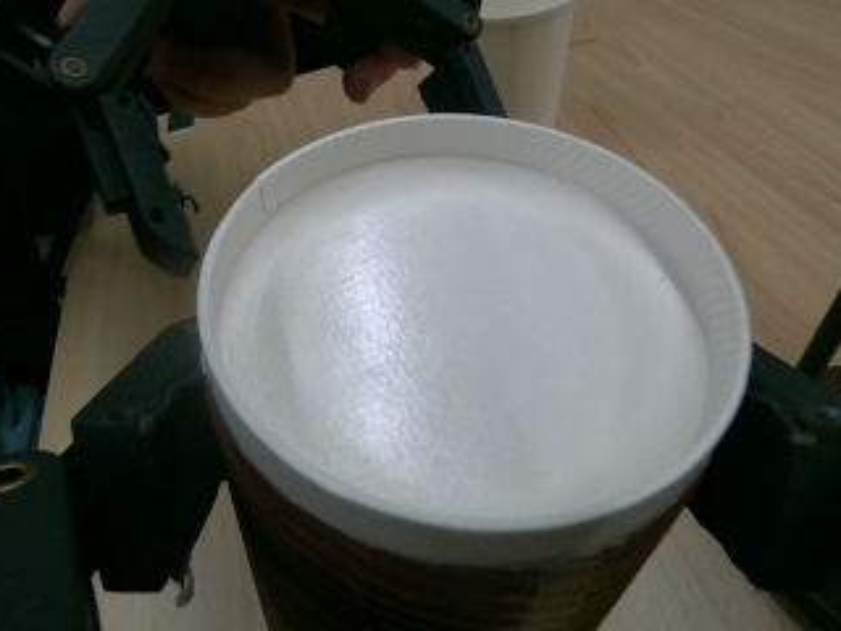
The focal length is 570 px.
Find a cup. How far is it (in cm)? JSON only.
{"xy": [466, 343], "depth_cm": 7.5}
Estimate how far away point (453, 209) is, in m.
0.089
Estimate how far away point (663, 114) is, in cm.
35.7
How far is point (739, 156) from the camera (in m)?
0.320
